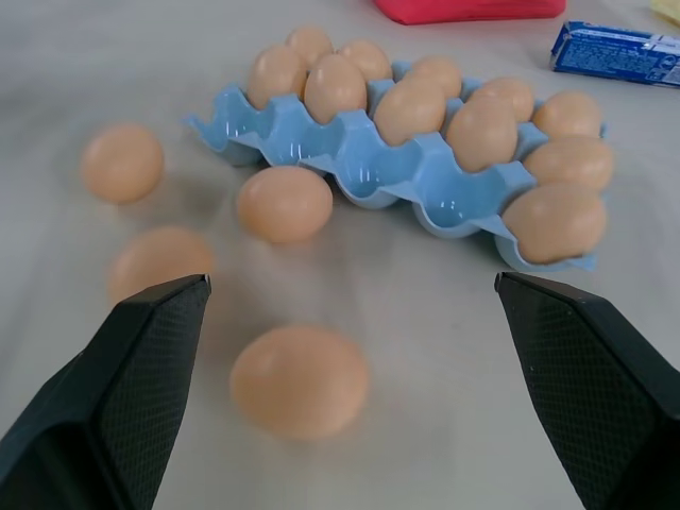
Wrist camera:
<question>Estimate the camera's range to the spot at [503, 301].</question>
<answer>It's roughly 102 mm from the lens.</answer>
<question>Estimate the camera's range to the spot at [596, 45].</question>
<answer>It's roughly 386 mm from the lens.</answer>
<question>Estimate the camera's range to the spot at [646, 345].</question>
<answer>It's roughly 65 mm from the lens.</answer>
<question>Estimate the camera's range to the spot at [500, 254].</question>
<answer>It's roughly 218 mm from the lens.</answer>
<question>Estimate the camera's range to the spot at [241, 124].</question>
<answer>It's roughly 279 mm from the lens.</answer>
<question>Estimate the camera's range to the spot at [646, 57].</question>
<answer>It's roughly 386 mm from the lens.</answer>
